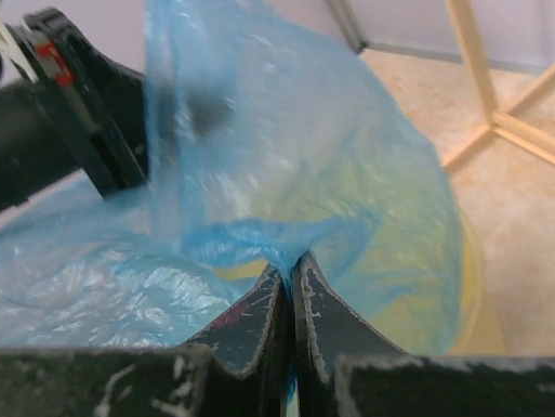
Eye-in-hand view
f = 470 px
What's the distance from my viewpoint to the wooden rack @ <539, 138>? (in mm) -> 570 millimetres from the camera.
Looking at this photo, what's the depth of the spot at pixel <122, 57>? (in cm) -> 72.5 centimetres.
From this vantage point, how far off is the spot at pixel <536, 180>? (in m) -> 0.577 metres, roughly.
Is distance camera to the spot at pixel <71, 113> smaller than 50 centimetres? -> yes
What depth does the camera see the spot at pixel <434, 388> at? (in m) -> Its depth is about 0.032 metres.
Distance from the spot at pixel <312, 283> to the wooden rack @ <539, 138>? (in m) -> It's about 0.572 metres.
